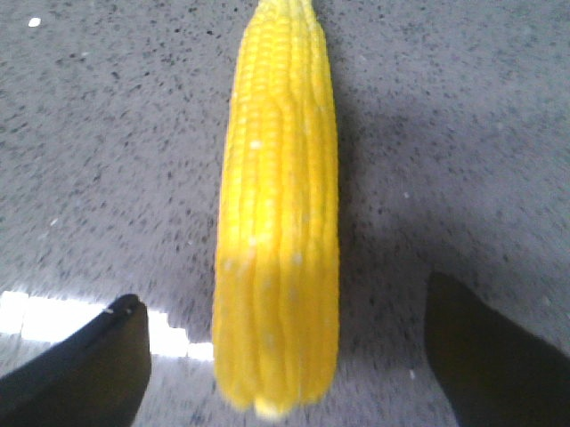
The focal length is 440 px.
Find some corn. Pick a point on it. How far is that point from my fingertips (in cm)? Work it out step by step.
Where the fingertips would meet: pixel (293, 323), depth ≈ 11.7 cm
Corn: pixel (276, 294), depth ≈ 15.7 cm
Ahead = object depth - fingertip depth = 15.7 - 11.7 = 4.0 cm
Right of the fingertips ≈ -0.5 cm
Down from the fingertips ≈ 0.1 cm
Total distance = √(ahead² + right² + down²) = √(4.0² + (-0.5)² + 0.1²) = 4.0 cm
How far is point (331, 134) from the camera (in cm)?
17.8
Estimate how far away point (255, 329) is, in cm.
15.7
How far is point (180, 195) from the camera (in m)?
0.21
